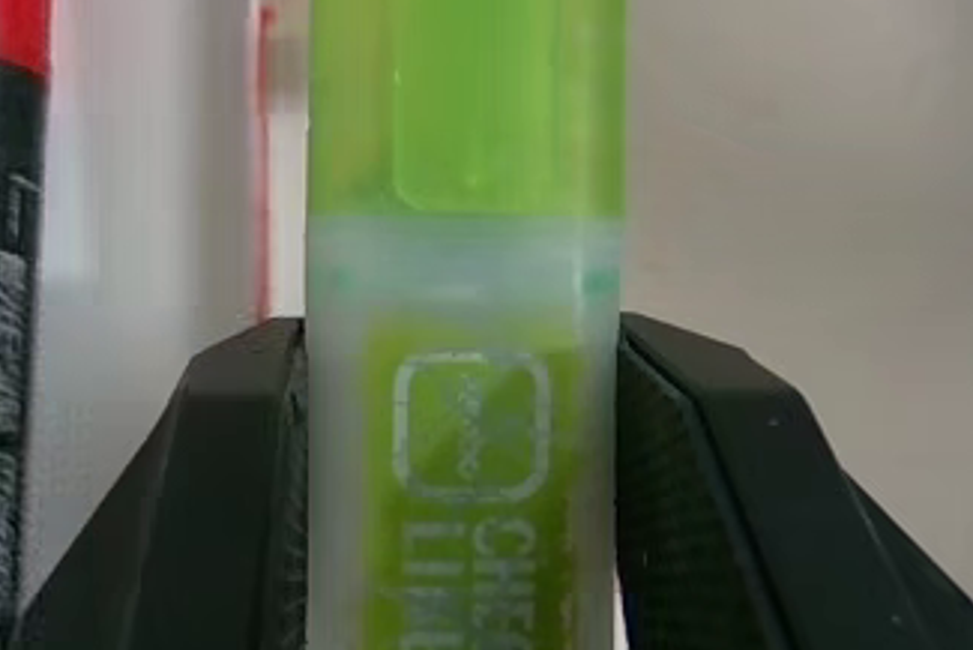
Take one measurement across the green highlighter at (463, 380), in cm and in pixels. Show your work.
Actual size ≈ 2.2 cm
Opposite edges: (313, 379), (613, 382)
Size in pixels = √((613 - 313)² + (382 - 379)²) = 300 px
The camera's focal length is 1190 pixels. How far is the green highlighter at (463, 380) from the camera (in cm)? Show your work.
Distance = focal length × actual size / size in pixels = 1190 × 2.2 / 300 = 8.7 cm
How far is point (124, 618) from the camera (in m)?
0.063
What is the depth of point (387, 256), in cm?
8.5
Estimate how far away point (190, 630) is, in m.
0.062
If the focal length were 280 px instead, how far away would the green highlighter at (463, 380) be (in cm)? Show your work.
Distance = focal length × actual size / size in pixels = 280 × 2.2 / 300 = 2.1 cm
